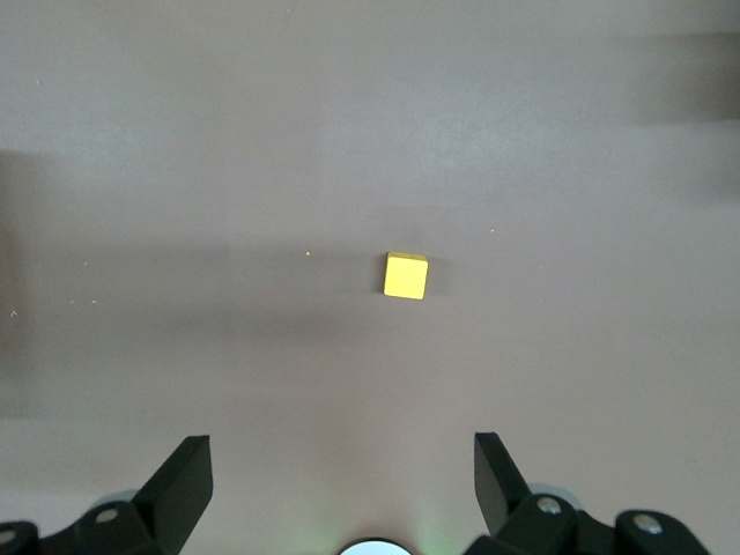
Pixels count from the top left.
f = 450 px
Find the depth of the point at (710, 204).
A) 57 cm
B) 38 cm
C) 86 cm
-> A
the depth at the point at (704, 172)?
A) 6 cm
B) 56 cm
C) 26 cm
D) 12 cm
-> B
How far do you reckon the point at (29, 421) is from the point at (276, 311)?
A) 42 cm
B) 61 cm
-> A
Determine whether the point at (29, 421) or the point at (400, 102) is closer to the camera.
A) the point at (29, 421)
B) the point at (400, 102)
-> B
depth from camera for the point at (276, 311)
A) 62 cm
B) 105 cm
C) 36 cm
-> A
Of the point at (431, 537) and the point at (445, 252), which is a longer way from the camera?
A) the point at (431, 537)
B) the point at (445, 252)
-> A
